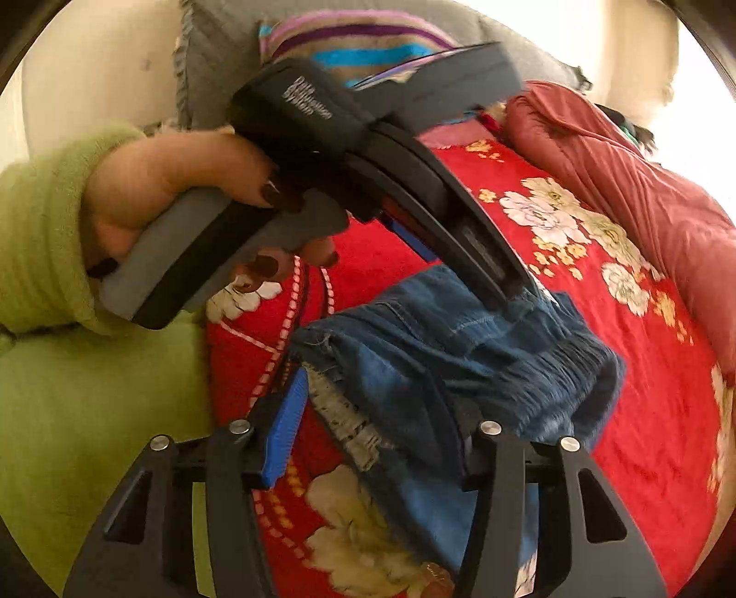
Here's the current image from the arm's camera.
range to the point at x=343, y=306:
20.9 centimetres
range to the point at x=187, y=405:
15.4 centimetres
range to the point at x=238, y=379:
16.6 centimetres
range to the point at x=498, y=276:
9.9 centimetres
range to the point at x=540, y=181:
48.2 centimetres
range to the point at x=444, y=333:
14.2 centimetres
